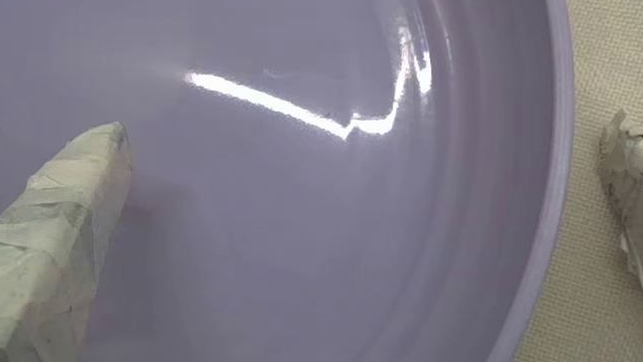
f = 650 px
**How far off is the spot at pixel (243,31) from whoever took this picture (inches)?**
It's roughly 5.7 in from the lens.

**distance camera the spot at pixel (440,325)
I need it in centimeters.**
About 12.0 cm from the camera.

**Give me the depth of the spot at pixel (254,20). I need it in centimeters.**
The spot at pixel (254,20) sits about 14.5 cm away.

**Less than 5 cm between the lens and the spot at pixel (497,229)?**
No

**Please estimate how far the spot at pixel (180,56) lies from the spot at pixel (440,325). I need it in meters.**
Approximately 0.082 m.

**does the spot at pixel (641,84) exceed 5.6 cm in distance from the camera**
Yes

